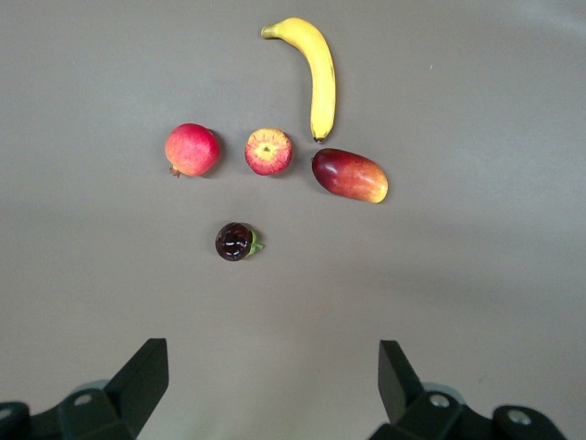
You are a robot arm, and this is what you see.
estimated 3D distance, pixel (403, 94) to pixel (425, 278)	29.8 centimeters.
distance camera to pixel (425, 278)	59.5 centimeters.
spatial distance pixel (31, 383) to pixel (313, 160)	67.6 centimeters.
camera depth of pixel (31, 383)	67.9 centimeters.
